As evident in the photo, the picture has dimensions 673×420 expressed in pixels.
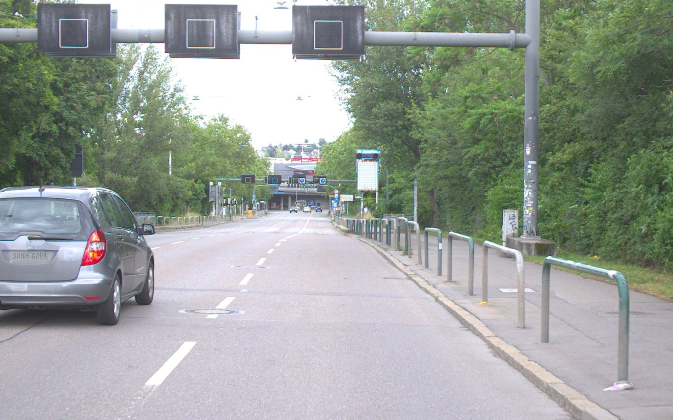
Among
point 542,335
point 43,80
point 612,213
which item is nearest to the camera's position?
point 542,335

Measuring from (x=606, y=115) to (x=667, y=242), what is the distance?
3.92 m

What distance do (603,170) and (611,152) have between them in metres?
3.50

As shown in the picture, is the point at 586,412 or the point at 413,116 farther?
the point at 413,116

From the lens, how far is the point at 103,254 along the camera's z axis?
12.8 m

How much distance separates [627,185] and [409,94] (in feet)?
155

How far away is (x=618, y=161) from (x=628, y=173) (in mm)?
621

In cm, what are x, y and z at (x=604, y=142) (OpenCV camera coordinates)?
(682, -172, 3090)

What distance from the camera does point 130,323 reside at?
1420 centimetres

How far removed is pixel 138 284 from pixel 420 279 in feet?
31.8

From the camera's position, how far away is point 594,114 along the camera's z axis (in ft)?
102

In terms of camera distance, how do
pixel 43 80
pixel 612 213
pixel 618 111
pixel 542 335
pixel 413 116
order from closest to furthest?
pixel 542 335 → pixel 618 111 → pixel 612 213 → pixel 43 80 → pixel 413 116

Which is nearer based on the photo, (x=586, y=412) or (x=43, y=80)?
(x=586, y=412)

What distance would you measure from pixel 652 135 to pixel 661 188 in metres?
1.42

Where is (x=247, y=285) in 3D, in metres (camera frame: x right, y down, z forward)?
(-1.52, 1.28, 20.68)

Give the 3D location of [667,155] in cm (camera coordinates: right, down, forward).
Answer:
(627, -102, 2297)

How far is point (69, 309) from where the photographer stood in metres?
12.5

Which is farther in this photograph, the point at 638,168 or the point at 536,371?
the point at 638,168

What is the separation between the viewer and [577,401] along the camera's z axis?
357 inches

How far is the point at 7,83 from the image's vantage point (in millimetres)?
45533

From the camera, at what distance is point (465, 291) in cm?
1944

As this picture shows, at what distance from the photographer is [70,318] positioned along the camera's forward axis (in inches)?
504

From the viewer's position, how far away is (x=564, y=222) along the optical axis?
35366 mm
